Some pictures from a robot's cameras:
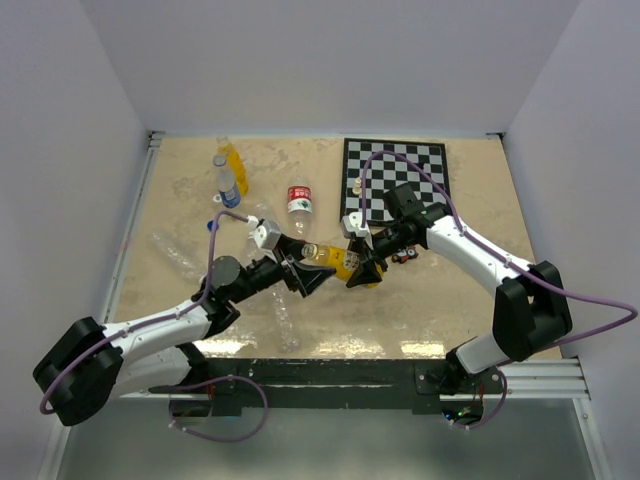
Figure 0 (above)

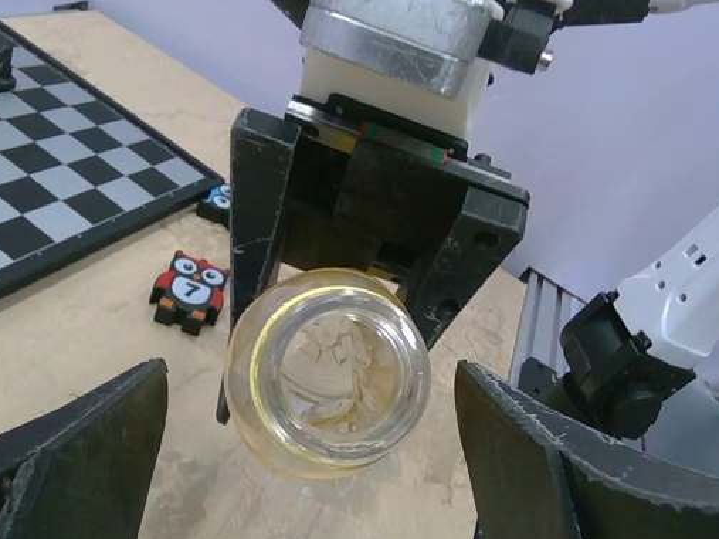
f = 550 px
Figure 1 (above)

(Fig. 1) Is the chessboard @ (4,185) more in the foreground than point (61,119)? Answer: yes
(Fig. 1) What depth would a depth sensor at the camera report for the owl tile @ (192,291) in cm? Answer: 42.4 cm
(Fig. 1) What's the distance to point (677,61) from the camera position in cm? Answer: 59.3 cm
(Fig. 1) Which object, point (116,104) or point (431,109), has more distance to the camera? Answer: point (116,104)
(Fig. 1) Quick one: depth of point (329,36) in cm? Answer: 13.4 cm
